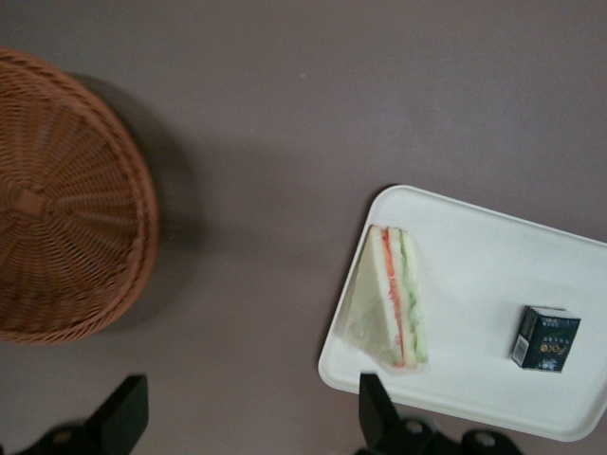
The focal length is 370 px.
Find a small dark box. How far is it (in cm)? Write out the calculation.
Pixel: (544, 337)
Endpoints: (534, 370), (554, 309)
Apparent size = √((554 − 534)² + (370 − 309)²) = 64 px
Physical size ≈ 7.4 cm
Depth = focal length × physical size / apparent size = 370 × 7.4 / 64 = 42.8 cm
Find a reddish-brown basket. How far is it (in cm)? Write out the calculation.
Pixel: (58, 246)
Endpoints: (79, 82), (79, 337)
Apparent size = 337 − 82 = 255 px
Physical size ≈ 25.8 cm
Depth = focal length × physical size / apparent size = 370 × 25.8 / 255 = 37.4 cm
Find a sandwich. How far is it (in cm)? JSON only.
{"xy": [388, 314], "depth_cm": 35.5}
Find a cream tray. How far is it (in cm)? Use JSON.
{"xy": [473, 275], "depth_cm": 42.9}
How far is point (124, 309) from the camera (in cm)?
38.2
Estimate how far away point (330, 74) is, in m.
0.373
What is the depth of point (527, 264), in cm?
42.6
